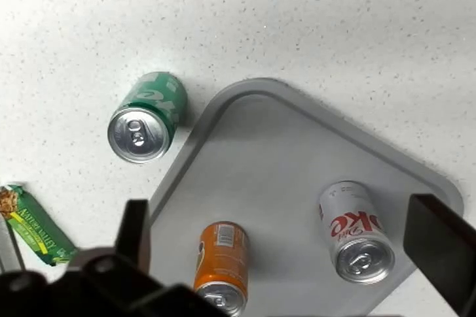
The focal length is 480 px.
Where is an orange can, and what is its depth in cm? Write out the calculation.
Position in the image: (223, 255)
Edge pixels: (196, 268), (247, 269)
Size in the image = sqrt((247 - 196)^2 + (269 - 268)^2) = 51 px
True size ≈ 5.6 cm
Distance from the camera = focal length * true size / size in the image = 480 * 5.6 / 51 = 52.7 cm
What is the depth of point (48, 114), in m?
0.527
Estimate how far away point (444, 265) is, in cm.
13.8
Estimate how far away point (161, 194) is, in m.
0.557
